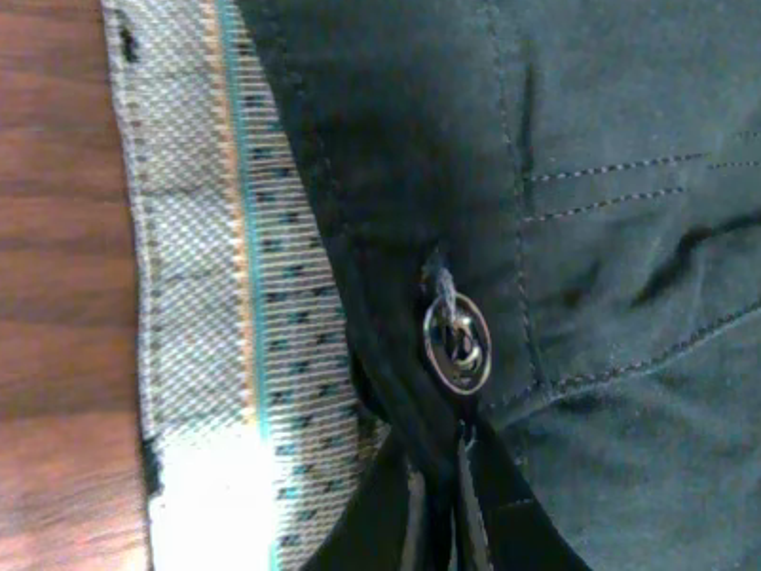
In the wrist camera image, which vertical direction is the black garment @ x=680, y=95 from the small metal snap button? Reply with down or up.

Up.

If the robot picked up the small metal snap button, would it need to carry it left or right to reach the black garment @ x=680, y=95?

Right.

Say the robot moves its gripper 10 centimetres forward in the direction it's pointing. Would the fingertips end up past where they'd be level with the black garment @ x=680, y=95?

Yes.

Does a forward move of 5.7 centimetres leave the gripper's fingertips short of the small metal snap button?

No.

